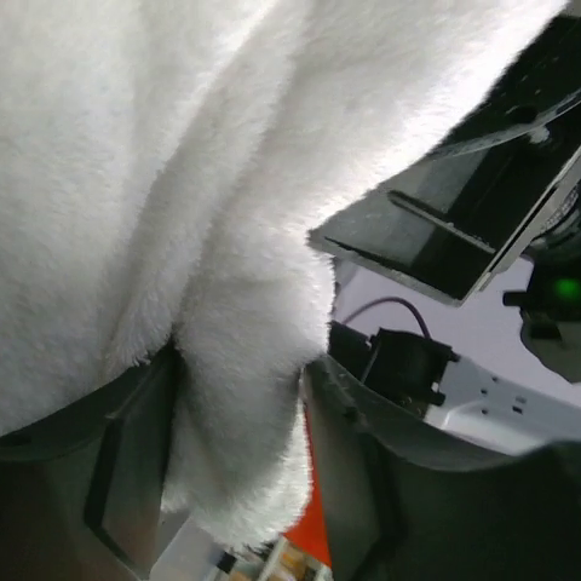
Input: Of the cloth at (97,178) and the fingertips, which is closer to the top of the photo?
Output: The cloth at (97,178).
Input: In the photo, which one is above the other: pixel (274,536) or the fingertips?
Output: The fingertips.
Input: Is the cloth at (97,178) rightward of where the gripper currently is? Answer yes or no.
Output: No.
